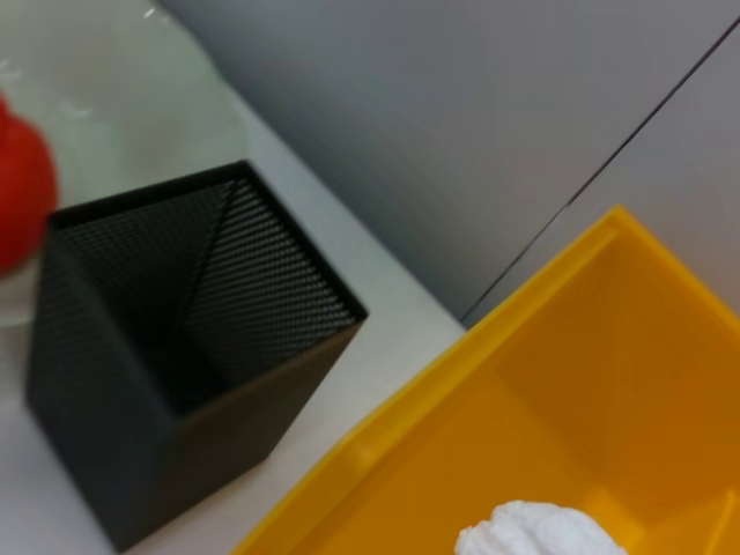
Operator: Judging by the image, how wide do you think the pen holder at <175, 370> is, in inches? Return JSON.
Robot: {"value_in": 4.9}
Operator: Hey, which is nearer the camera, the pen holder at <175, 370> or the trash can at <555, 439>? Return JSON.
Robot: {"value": "pen holder"}
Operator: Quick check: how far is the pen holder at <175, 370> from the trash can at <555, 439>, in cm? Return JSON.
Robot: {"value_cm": 19.8}
